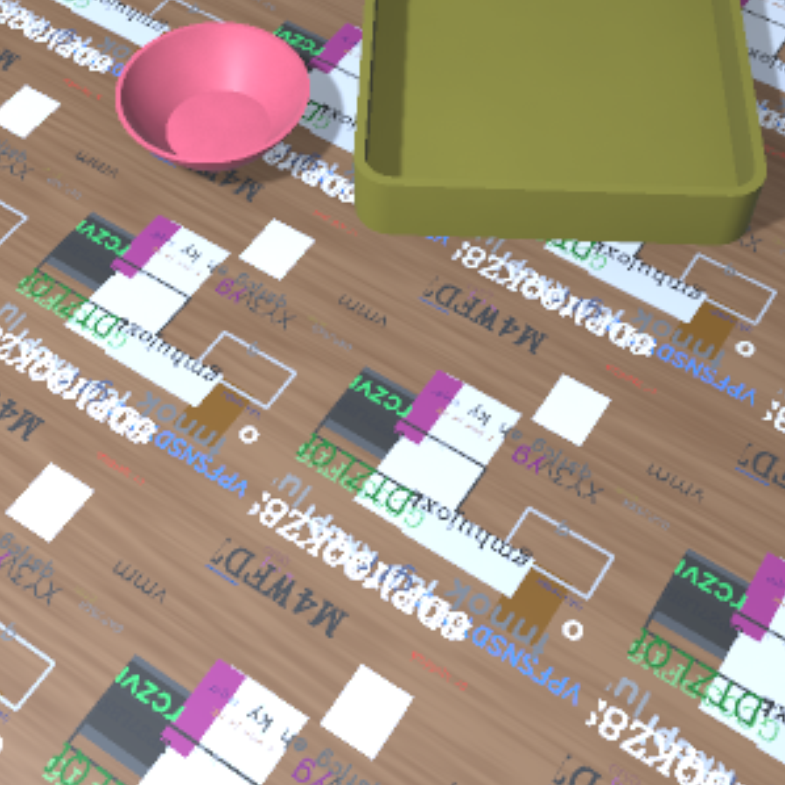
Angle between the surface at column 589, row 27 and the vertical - 90 deg
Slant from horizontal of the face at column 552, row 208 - 90 deg
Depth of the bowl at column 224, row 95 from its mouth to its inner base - 26 millimeters
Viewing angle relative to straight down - 31 deg
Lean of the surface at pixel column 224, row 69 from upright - 38 deg
